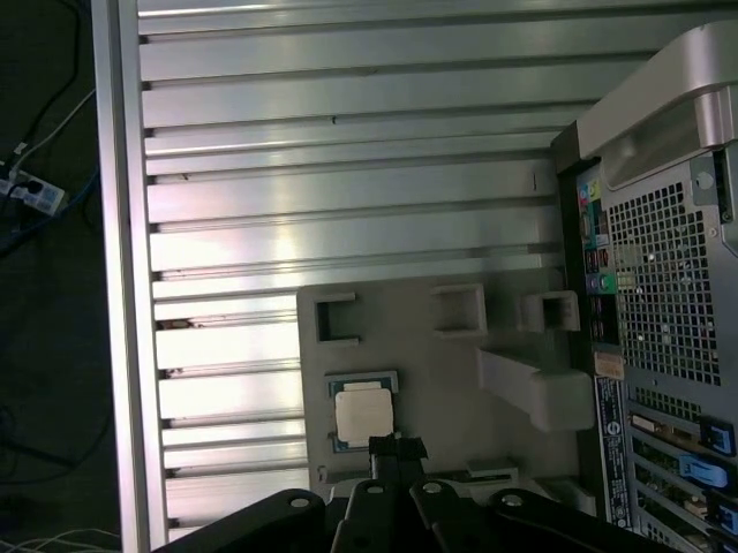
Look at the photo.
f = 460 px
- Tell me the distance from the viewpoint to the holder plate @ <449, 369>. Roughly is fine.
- ~14 inches
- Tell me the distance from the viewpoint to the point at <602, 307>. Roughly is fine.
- ~13 inches
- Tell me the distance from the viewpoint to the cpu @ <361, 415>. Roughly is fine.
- ~14 inches
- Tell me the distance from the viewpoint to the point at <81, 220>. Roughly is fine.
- ~47 inches
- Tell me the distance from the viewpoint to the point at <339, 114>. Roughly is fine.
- ~15 inches
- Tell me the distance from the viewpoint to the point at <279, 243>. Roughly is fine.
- ~15 inches
